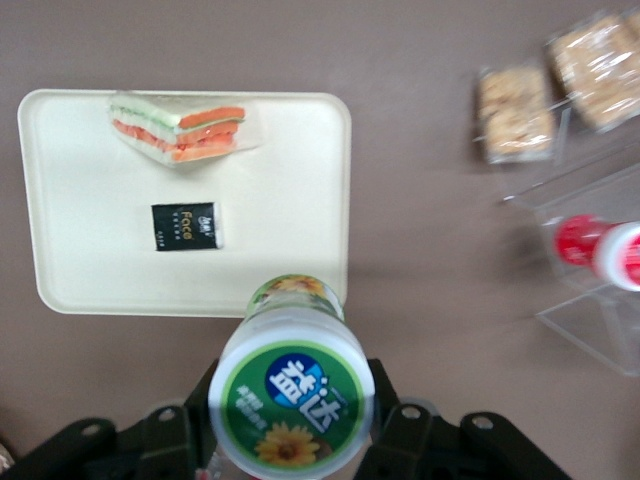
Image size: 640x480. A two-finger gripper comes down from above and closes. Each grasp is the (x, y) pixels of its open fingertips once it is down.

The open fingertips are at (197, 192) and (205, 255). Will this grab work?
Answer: Yes

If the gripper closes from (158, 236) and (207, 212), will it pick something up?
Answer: No

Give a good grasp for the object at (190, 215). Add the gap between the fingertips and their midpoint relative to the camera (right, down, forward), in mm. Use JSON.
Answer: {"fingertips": [[189, 193], [194, 255]], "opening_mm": 75, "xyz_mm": [-157, -18, 457]}

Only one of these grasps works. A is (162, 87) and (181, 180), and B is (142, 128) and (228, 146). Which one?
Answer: A

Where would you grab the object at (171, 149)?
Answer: [[167, 176], [168, 92]]

